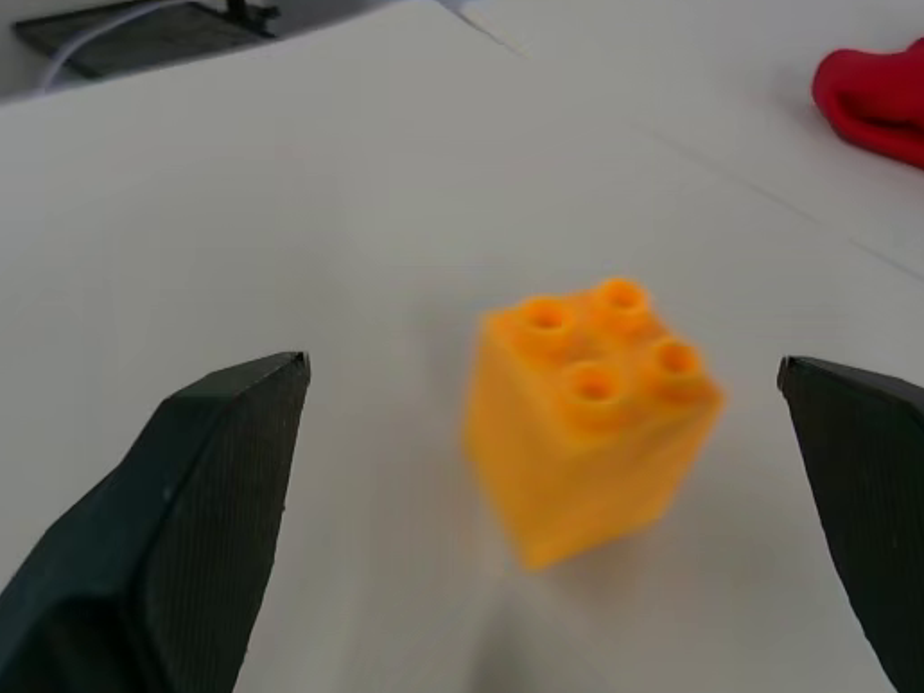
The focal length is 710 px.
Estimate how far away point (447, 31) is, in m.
0.312
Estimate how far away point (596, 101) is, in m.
0.281
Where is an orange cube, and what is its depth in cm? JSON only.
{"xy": [594, 406], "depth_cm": 11.9}
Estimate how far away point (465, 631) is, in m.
0.124
